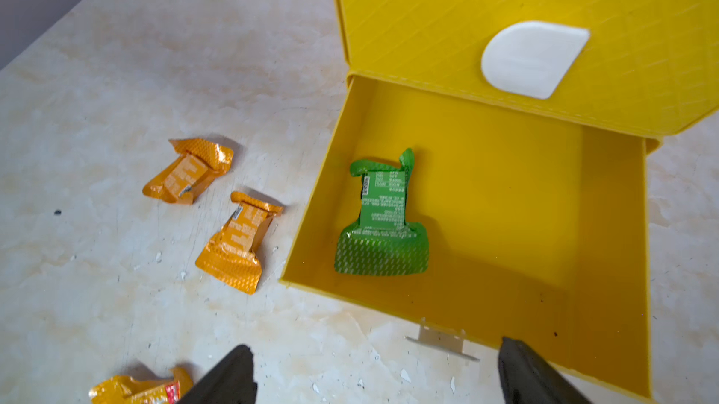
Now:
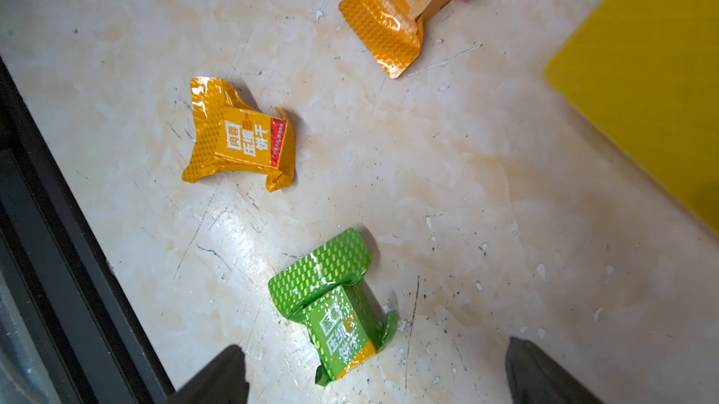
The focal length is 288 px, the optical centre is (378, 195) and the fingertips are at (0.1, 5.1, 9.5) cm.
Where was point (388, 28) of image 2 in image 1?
[235, 262]
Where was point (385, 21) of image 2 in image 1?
[231, 258]
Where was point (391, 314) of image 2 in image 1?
out of view
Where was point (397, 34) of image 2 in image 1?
[243, 263]
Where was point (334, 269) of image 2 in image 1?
out of view
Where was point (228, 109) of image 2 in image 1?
[126, 399]
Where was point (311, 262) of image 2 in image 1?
out of view
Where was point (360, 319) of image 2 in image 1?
out of view
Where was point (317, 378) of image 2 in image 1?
out of view
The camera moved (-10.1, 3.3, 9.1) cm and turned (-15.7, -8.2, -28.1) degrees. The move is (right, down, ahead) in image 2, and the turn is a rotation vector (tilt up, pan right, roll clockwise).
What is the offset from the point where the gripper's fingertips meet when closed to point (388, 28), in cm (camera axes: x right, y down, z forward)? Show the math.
Match in image 1: (235, 262)
Lens distortion: small
Corrected for the turn = (235, 262) rotated by (15.7, 8.2, 28.1) degrees = (286, 122)
Disparity in x = 286 − 388 = -102 px
Pixels from centre = 286 − 378 = -92 px
Depth = (focal length × move right − pixels from centre × move ahead) ÷ disparity = (288 × (-10.1) − (-92) × 9.1) ÷ (-102) = (-2908.8 − (-837.2)) ÷ (-102) = -2071.6 ÷ (-102) = 20.3 cm
Right of the camera ≈ 0.7 cm
Down from the camera ≈ -11.0 cm
From the fingertips = (right, down, depth) − fingertips = (0.7, -11.0, 20.3) − (0.1, 5.1, 9.5) = (0.6, -16.1, 10.8) cm
Between the fingers? no
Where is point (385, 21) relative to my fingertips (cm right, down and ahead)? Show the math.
Match in image 1: (231, 258)
Lens distortion: small
Corrected for the turn = (231, 258) rotated by (15.7, 8.2, 28.1) degrees = (284, 117)
Disparity in x = 284 − 385 = -101 px
Pixels from centre = 284 − 378 = -94 px
Depth = (focal length × move right − pixels from centre × move ahead) ÷ disparity = (288 × (-10.1) − (-94) × 9.1) ÷ (-101) = (-2908.8 − (-855.4)) ÷ (-101) = -2053.4 ÷ (-101) = 20.3 cm
Right of the camera ≈ 0.5 cm
Down from the camera ≈ -11.4 cm
From the fingertips = (right, down, depth) − fingertips = (0.5, -11.4, 20.3) − (0.1, 5.1, 9.5) = (0.4, -16.5, 10.8) cm
Between the fingers? no
